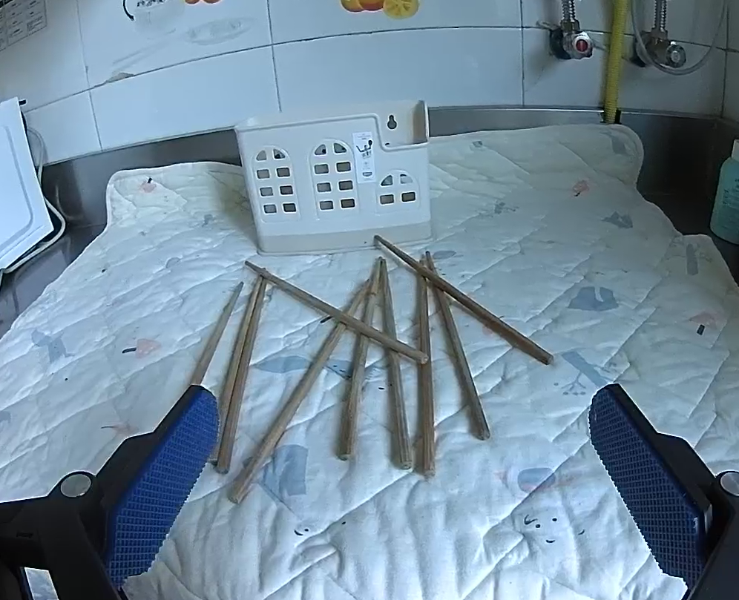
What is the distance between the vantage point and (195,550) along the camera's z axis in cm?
20.9

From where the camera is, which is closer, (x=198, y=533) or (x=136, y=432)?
(x=198, y=533)

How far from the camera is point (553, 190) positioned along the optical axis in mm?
552

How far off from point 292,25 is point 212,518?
56.2 cm

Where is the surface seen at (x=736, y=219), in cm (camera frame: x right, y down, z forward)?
(42.8, -8.5, 40.2)

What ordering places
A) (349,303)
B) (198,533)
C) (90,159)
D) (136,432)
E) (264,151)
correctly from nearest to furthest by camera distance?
(198,533) < (136,432) < (349,303) < (264,151) < (90,159)

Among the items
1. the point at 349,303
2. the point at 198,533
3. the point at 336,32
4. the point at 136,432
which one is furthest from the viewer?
the point at 336,32

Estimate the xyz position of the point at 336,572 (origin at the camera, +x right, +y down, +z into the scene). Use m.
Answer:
(-0.018, 0.134, 0.196)

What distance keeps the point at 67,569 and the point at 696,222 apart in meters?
0.636

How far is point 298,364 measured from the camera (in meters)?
0.335

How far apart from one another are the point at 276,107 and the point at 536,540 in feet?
1.922

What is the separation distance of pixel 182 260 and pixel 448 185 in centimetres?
34.8

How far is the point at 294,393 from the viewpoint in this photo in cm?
30.6

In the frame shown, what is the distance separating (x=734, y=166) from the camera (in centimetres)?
38.5

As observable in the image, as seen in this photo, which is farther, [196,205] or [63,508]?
[196,205]

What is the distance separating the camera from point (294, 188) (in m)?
0.448

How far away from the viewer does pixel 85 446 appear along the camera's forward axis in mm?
272

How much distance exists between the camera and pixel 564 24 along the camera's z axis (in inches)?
17.56

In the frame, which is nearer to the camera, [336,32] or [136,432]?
[136,432]

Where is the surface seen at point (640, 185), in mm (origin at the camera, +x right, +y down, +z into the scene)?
(384, -157, 551)

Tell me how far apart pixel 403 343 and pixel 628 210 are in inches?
14.48

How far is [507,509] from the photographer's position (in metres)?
0.214

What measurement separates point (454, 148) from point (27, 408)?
1.819ft
